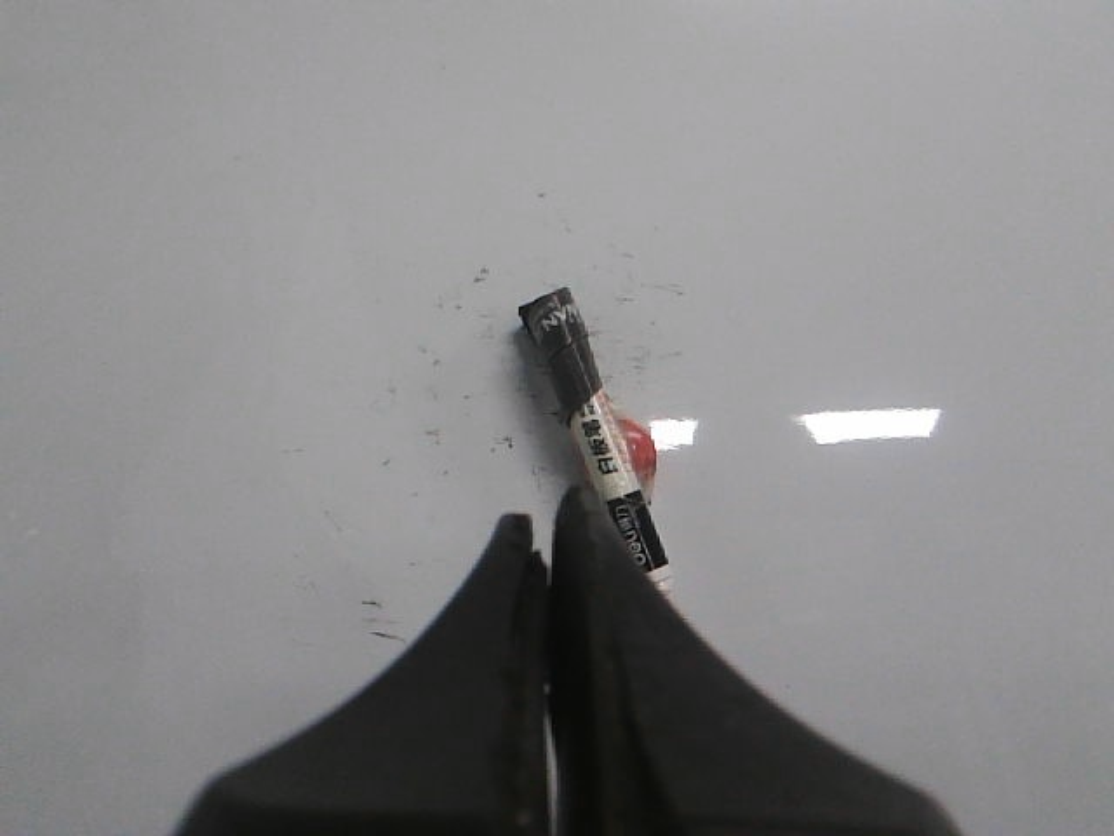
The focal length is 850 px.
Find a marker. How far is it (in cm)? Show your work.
Pixel: (550, 317)
Edges: (579, 454), (624, 435)
Apparent size = √((624 - 579)² + (454 - 435)²) = 49 px
True size ≈ 1.8 cm
Distance = focal length × true size / apparent size = 850 × 1.8 / 49 = 31.2 cm
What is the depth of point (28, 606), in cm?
34.0
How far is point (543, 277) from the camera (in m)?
0.347
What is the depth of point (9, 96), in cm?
37.4
